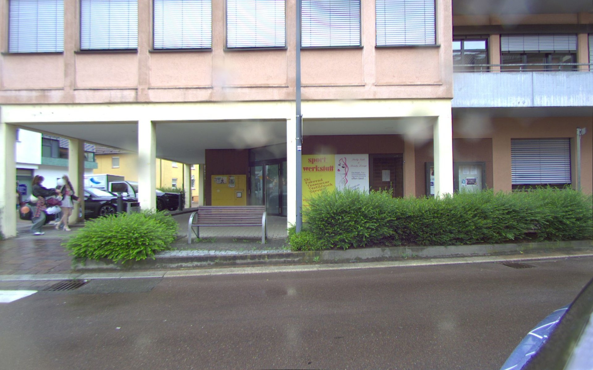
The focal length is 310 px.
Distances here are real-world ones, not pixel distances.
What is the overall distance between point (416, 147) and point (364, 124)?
105 inches

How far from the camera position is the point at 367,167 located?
10787mm

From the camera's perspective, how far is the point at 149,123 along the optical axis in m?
8.22

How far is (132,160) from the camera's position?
1516 inches

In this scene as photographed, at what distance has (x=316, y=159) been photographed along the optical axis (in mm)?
10845

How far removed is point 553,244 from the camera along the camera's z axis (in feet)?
23.7

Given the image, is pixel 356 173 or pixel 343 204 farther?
pixel 356 173

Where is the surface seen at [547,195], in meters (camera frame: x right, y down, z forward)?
(6.29, 0.35, 7.58)

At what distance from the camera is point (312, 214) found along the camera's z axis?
20.7ft

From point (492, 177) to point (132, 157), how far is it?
3907 centimetres

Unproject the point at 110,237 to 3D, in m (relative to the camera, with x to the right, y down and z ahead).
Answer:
(-3.42, 1.01, 5.76)

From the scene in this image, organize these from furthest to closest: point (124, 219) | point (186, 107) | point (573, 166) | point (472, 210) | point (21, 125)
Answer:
1. point (573, 166)
2. point (21, 125)
3. point (186, 107)
4. point (472, 210)
5. point (124, 219)

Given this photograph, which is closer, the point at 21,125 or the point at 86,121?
the point at 86,121

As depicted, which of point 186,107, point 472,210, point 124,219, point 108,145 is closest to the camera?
point 124,219

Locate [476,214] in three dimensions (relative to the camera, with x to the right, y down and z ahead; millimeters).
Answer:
(4130, 712, 6892)

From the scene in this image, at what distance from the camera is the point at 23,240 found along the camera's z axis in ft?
26.6

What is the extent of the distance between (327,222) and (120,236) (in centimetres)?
397

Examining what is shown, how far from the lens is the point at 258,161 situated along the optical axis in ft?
44.6

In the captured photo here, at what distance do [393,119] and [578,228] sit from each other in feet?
16.4

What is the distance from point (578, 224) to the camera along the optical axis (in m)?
7.24

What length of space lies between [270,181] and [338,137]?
375cm

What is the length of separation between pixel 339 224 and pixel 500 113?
7.91m
